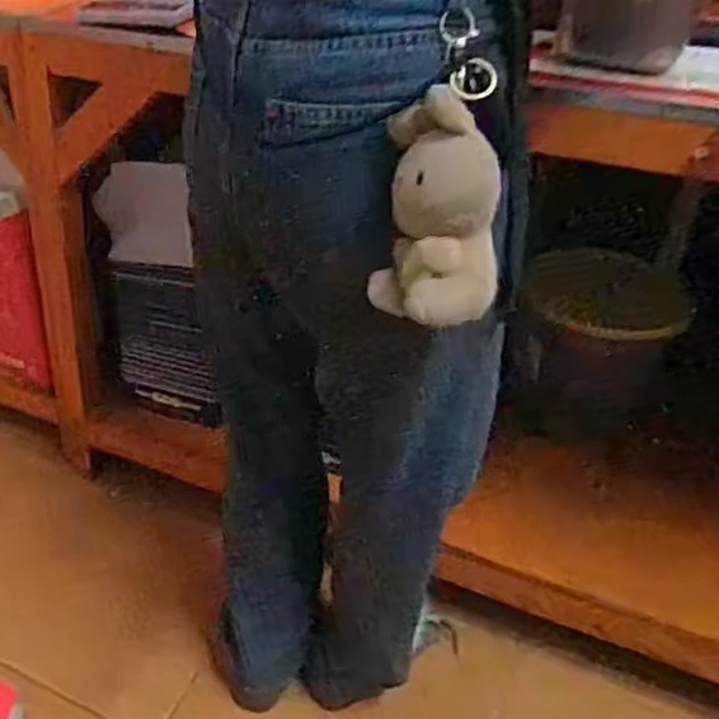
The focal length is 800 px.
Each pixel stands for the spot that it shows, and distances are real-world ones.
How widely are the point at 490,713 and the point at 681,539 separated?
34.4 centimetres

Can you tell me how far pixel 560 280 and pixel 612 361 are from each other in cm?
12.0

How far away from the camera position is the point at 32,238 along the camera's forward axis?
1.209 meters

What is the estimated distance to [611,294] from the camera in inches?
40.38

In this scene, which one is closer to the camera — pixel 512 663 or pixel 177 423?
pixel 512 663

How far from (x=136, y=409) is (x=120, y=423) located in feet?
0.127

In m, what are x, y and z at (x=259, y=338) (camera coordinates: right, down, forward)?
(-0.114, -0.024, 0.868)

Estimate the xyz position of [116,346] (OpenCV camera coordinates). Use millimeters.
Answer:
(-415, -24, 1294)

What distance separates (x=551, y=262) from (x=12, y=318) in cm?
89.6

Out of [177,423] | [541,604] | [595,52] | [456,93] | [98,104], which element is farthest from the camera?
[177,423]

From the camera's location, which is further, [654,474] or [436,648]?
[436,648]

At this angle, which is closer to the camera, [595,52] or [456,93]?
[456,93]

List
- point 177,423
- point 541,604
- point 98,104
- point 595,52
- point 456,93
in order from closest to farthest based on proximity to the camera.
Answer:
point 456,93
point 595,52
point 98,104
point 541,604
point 177,423

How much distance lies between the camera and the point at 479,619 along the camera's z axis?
3.965 ft

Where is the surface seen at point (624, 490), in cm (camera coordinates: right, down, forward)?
(33.5, 17.1, 114.2)

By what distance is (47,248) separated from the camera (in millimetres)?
1187

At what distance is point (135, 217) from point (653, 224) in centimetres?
72.0

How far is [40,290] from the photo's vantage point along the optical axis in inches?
49.67

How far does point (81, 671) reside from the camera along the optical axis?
3.718ft

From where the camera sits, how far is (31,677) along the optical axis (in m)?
1.120

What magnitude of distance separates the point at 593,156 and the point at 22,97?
0.756 m

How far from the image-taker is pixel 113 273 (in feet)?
4.095

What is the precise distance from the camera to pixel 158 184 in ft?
3.866
